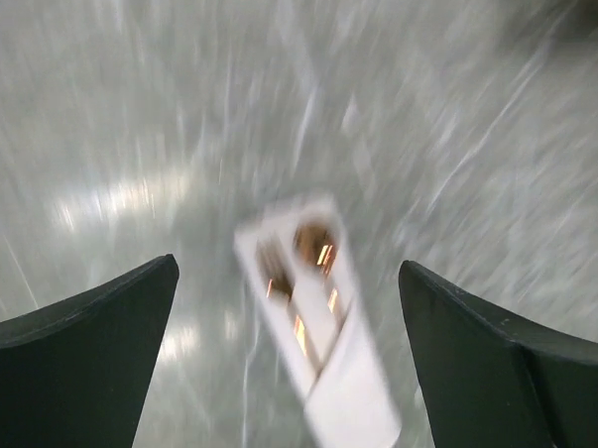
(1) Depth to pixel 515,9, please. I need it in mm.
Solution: The camera is 431mm from pixel 515,9.
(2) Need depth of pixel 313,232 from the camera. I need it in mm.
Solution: 384mm or so.
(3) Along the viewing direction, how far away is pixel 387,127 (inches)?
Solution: Close to 15.8in.
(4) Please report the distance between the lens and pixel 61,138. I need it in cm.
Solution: About 33.1cm from the camera.
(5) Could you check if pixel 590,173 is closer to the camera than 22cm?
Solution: No.
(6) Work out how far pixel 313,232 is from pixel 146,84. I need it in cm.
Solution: Around 20.5cm.
